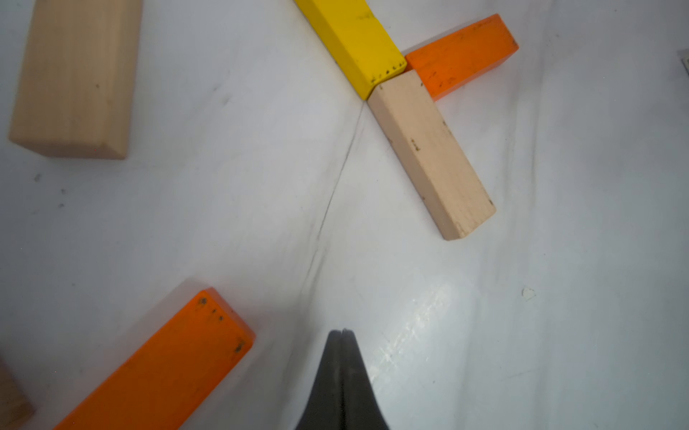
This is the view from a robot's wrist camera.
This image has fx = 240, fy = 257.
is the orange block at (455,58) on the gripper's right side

yes

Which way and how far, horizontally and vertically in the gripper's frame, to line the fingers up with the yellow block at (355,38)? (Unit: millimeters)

Aligning the claw with the yellow block at (355,38) in the tool frame takes 8 millimeters right and 106 millimeters up.

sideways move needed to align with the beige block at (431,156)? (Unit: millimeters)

From here, 48 millimeters right.

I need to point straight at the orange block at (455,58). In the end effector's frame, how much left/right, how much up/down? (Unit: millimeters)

Move the gripper 70 millimeters right and 98 millimeters up.

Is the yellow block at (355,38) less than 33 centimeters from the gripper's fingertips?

yes

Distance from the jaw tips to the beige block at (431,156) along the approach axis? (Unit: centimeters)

Estimated 6.5 centimeters.

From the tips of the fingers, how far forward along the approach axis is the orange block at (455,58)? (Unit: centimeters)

Approximately 10.8 centimeters.

